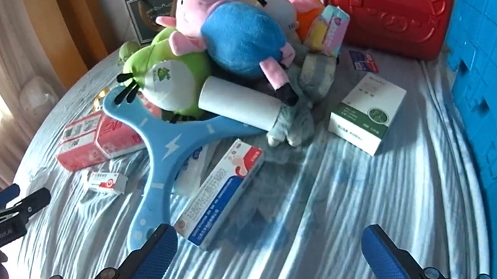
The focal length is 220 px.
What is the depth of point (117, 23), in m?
0.593
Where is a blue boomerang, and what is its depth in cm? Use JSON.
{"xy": [158, 156], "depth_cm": 25.1}
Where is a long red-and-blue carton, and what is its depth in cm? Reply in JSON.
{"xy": [222, 192], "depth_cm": 23.6}
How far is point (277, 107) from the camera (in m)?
0.268
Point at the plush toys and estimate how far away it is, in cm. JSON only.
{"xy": [223, 33], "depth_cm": 23.0}
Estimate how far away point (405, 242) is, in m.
0.207
